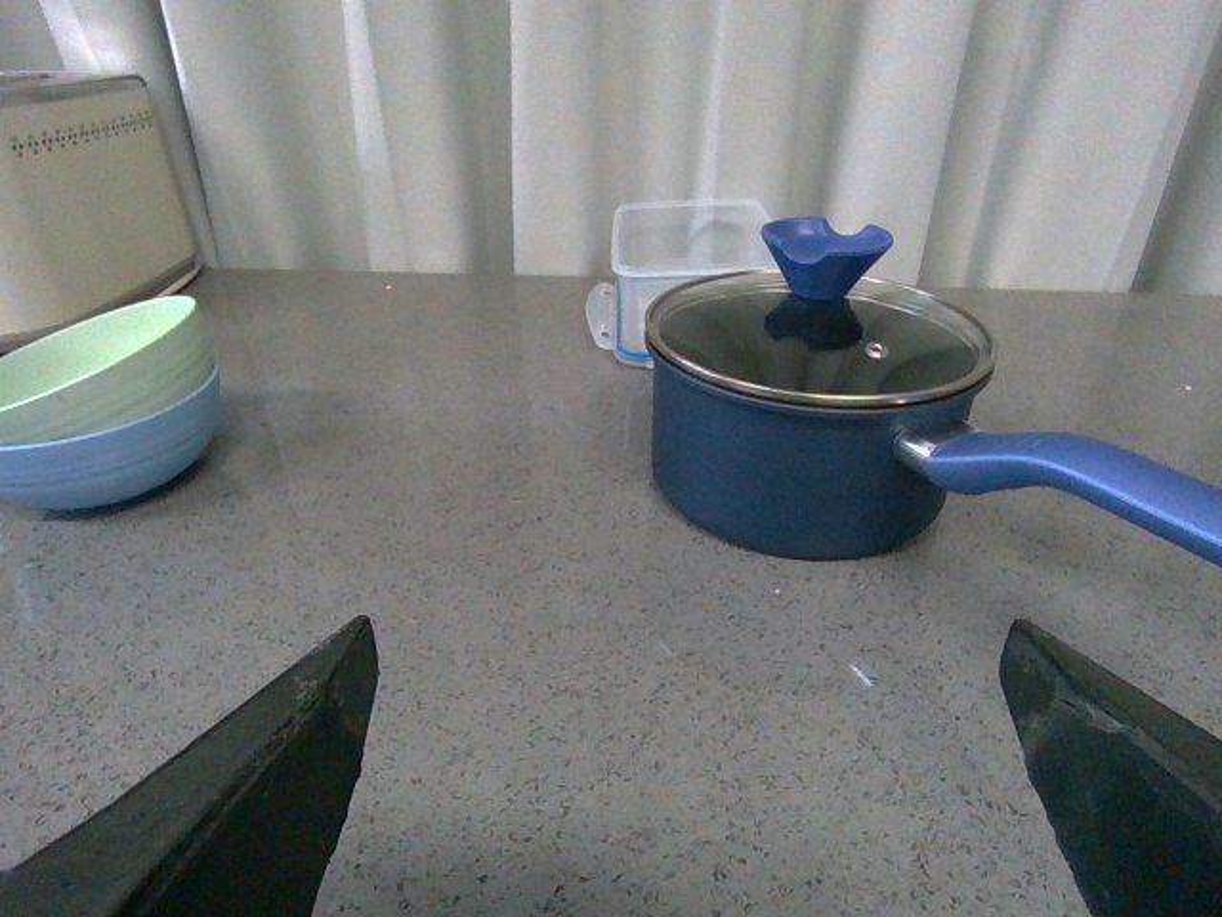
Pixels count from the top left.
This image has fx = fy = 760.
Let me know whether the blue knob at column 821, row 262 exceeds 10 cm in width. nope
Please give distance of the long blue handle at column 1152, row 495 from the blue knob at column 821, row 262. 16.1 cm
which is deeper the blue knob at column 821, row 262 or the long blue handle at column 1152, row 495 the blue knob
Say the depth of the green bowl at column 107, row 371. 34.6 cm
